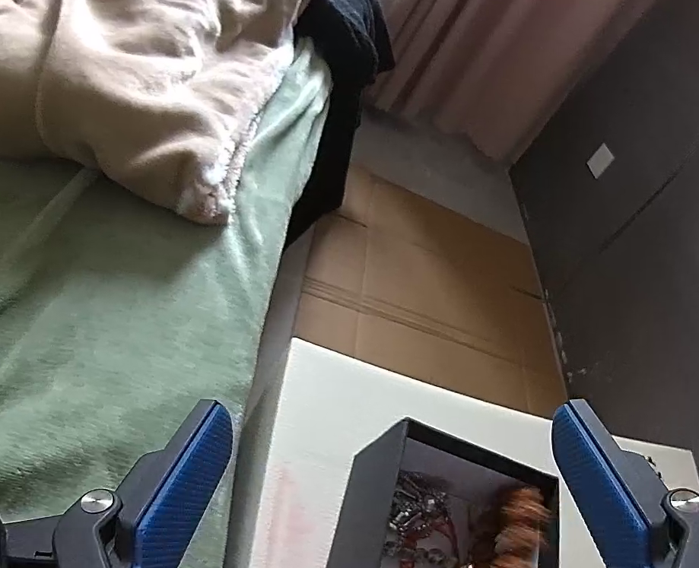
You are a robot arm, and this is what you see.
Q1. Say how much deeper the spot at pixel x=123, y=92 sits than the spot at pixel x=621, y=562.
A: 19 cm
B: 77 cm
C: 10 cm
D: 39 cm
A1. A

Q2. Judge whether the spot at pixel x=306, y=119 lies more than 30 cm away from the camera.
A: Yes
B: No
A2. A

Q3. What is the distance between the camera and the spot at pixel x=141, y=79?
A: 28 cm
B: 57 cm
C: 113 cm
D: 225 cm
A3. A

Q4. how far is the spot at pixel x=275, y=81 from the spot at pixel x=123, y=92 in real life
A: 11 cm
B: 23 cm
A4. B

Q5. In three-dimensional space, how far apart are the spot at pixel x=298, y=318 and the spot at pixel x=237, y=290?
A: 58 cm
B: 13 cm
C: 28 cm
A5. A

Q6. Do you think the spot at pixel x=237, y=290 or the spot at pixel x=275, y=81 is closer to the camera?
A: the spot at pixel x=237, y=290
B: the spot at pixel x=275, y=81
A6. A

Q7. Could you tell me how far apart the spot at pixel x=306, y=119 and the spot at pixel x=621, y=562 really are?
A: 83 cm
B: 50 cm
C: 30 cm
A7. B

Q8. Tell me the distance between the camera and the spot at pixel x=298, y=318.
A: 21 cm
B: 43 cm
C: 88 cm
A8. C

